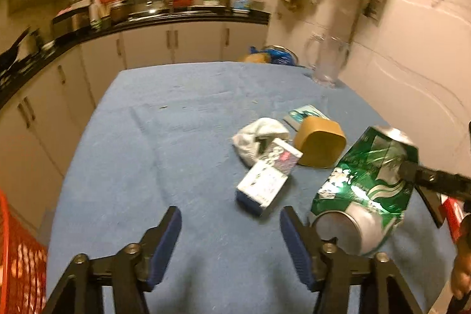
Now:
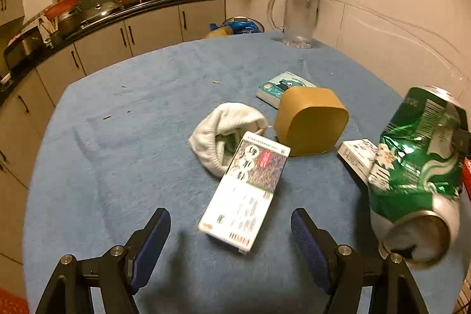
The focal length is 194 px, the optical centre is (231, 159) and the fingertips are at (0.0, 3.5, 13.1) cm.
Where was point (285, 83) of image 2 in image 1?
[307, 113]
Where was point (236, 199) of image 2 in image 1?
[264, 175]
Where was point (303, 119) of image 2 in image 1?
[313, 139]
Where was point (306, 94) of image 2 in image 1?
[319, 122]
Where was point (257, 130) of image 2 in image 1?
[281, 140]
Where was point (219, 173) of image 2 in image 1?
[251, 163]
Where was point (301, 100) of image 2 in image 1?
[314, 125]
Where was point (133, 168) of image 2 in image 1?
[185, 149]
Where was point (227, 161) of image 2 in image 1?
[258, 156]
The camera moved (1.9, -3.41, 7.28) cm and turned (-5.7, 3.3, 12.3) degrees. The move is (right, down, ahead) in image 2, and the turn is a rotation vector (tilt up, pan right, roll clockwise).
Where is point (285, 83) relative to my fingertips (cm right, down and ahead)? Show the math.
Same point in image 1: (307, 113)
Lens distortion: small
With the camera's turn undone = (307, 113) rotated by (5.7, -3.3, -12.3) degrees = (283, 79)
Shift in y = 79 − 83 = -4 px, too small to triangulate
Depth by eye ≈ 24.2 cm
Right of the camera ≈ 7.4 cm
Down from the camera ≈ -10.4 cm
From the fingertips = (right, down, depth) − fingertips = (7.4, -10.4, 24.2) − (0.0, 3.5, 13.1) = (7.4, -13.9, 11.1) cm
Between the fingers? no
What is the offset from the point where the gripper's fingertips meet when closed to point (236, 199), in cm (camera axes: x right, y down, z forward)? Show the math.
Same point in image 1: (264, 175)
Lens distortion: small
With the camera's turn undone = (264, 175) rotated by (5.7, -3.3, -12.3) degrees = (253, 150)
Shift in y = 150 − 199 = -49 px
Pixels from centre = 150 − 159 = -9 px
Depth = (focal length × move down − pixels from centre × move ahead) / shift = (194 × (-3.41) − (-9) × 7.28) / (-49) = (-661.54 − (-65.52)) / (-49) = -596.02 / (-49) = 12.2 cm
Right of the camera = (x − centre x) × depth / focal length = (236 − 231) × 12.2 / 194 = 0.3 cm
Down from the camera = (y − centre y) × depth / focal length = (199 − 159) × 12.2 / 194 = 2.5 cm
From the fingertips = (right, down, depth) − fingertips = (0.3, 2.5, 12.2) − (0.0, 3.5, 13.1) = (0.3, -1.0, -0.9) cm
Between the fingers? maybe
